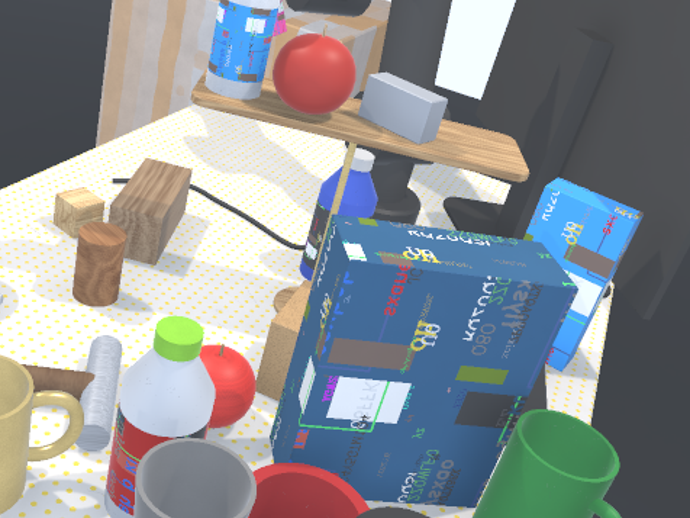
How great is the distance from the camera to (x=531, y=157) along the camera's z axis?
104.5 cm

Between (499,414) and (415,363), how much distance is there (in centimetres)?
8.5

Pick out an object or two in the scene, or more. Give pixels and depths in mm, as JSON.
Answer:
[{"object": "block", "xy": [151, 208], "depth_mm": 819}, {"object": "cylinder", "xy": [99, 264], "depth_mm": 722}]

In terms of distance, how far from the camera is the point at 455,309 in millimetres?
545

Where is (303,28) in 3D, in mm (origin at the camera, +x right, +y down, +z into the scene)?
(-92, -507, 1795)

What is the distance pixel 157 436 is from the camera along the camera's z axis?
49.7 cm

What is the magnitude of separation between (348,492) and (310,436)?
1.86 inches

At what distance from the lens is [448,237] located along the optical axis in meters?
0.574

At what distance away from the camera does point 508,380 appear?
0.587 meters

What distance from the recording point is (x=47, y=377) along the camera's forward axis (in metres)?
0.609

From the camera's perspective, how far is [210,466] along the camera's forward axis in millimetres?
484

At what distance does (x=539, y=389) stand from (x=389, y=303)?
33.0 cm

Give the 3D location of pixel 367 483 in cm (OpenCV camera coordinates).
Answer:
(1.6, 16.8, 61.5)

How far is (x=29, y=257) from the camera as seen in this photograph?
785 millimetres
